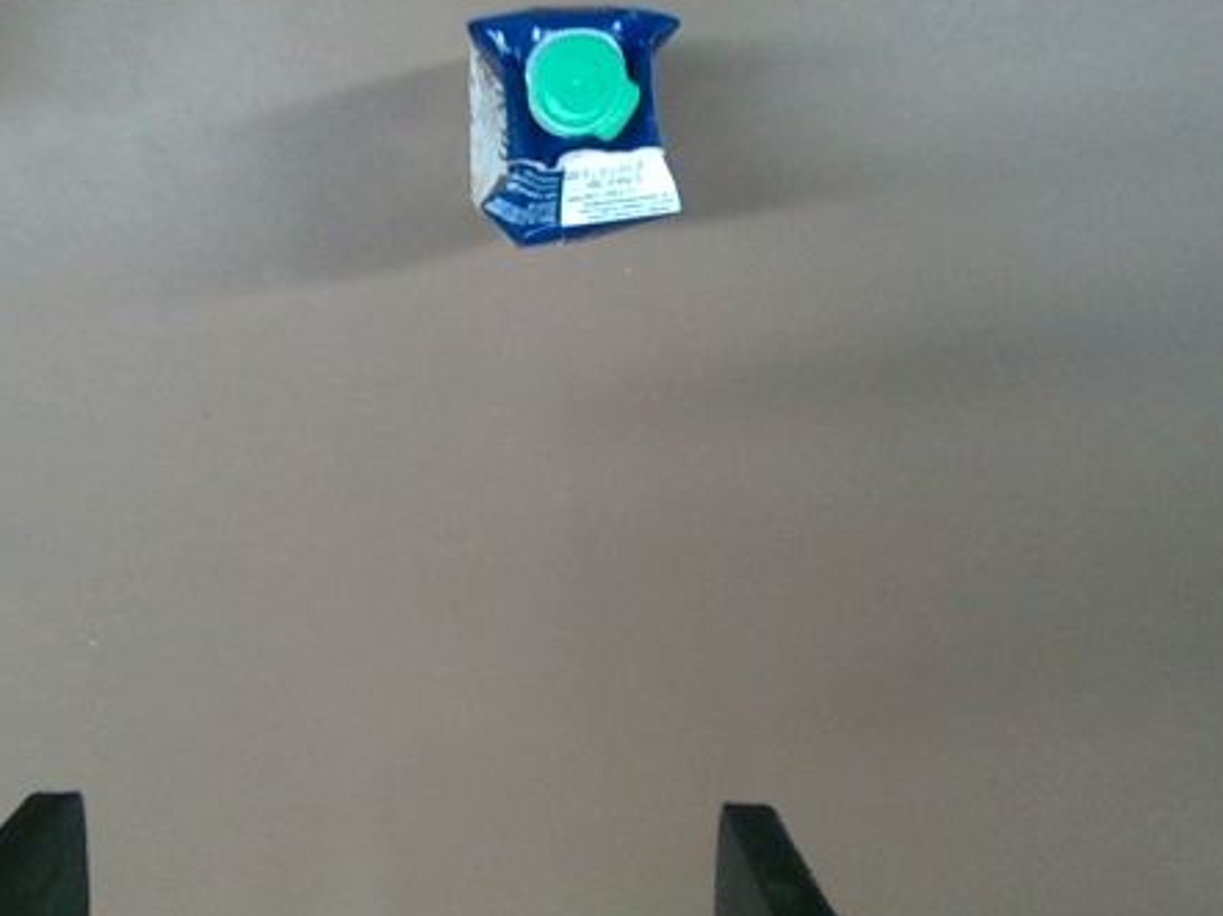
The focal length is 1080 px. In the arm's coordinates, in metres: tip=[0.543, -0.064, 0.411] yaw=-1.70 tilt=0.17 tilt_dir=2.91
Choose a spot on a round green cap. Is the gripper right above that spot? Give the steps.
Round green cap: at (576, 73)
Going straight down, the gripper lands at: (463, 376)
Gap right in the picture ≈ 0.042 m
Gap up in the picture ≈ 0.133 m
Picture right, in the arm's axes = (cos(yaw), sin(yaw)) = (cos(-1.70), sin(-1.70)) = (-0.129, -0.992)
Picture up, in the arm's axes = (-sin(yaw), cos(yaw)) = (0.992, -0.129)
Move = gap right · picture right + gap up · picture up = 0.042 · (-0.129, -0.992) + 0.133 · (0.992, -0.129) = (0.127, -0.059) m
Target = tip + move = (0.543, -0.064) + (0.127, -0.059) = (0.670, -0.123) m
Distance to move = √(0.127² + (-0.059)²) = 0.140 m
Lined up (within 0.02 m)? 0.140 ≥ 0.02, so no
